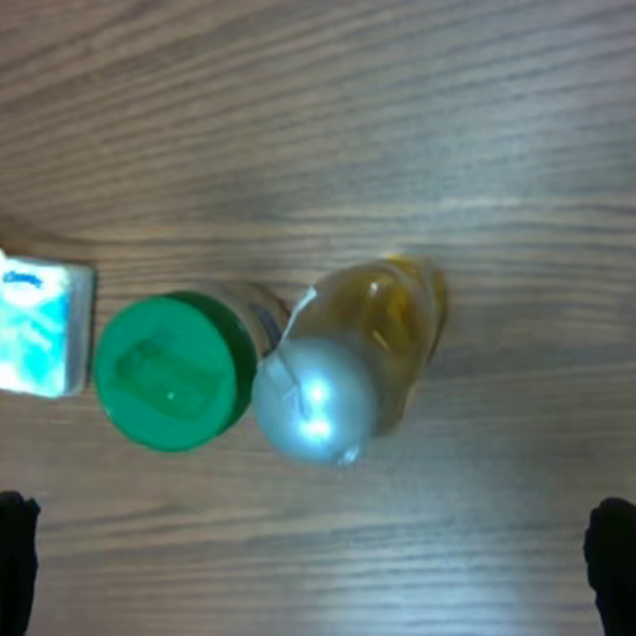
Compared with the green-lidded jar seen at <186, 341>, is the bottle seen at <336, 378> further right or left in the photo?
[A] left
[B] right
B
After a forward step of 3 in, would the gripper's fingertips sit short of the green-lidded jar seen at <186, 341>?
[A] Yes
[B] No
A
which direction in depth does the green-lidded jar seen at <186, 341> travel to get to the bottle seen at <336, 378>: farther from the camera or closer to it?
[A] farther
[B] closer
B
